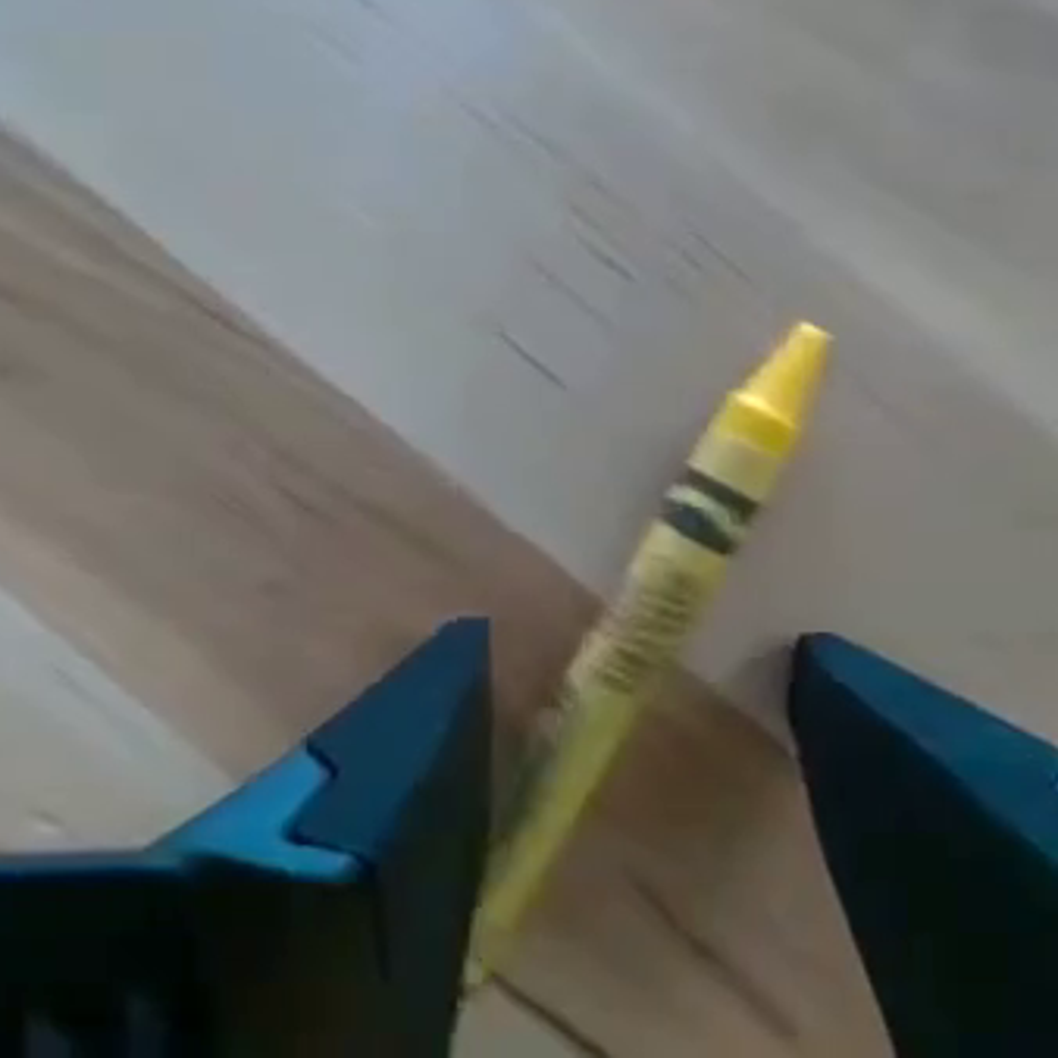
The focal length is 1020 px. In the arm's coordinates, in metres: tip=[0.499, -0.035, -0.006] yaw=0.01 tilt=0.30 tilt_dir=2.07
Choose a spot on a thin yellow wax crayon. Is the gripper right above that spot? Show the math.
Thin yellow wax crayon: at (674, 561)
Spot straight below the gripper: (673, 667)
Error right in the image: about 0.000 m
Error up in the image: about 0.012 m
Image right, in the arm's axes = (cos(yaw), sin(yaw)) = (cos(0.01), sin(0.01)) = (1.000, 0.010)
Image up, in the arm's axes = (-sin(yaw), cos(yaw)) = (-0.010, 1.000)
Move = error right * image right + error up * image up = 0.000 * (1.000, 0.010) + 0.012 * (-0.010, 1.000) = (0.000, 0.012) m
Goal = tip + move = (0.499, -0.035) + (0.000, 0.012) = (0.499, -0.023) m
Length of the move = sqrt(0.000^2 + 0.012^2) = 0.012 m
Lined up (within 0.02 m)? 0.012 < 0.02, so yes
